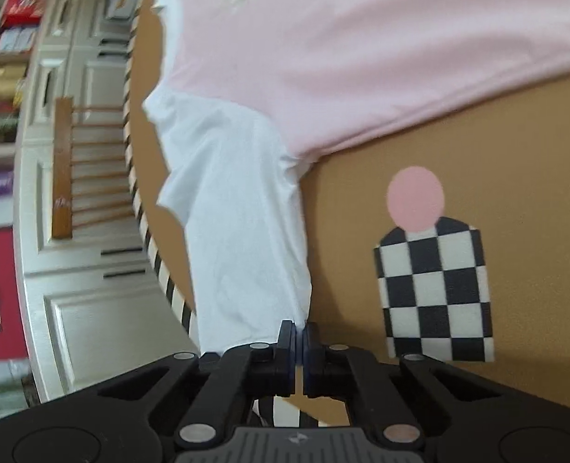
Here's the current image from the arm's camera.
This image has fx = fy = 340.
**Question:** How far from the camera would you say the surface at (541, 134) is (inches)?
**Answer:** 3.5 in

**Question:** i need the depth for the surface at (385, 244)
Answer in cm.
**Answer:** 14.3 cm

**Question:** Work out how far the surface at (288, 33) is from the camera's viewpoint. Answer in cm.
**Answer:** 17.4 cm

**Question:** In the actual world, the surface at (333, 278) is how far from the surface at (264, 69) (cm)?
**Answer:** 12.7 cm

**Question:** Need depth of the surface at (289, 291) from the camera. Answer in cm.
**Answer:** 17.9 cm

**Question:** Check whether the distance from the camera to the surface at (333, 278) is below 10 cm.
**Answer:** nope

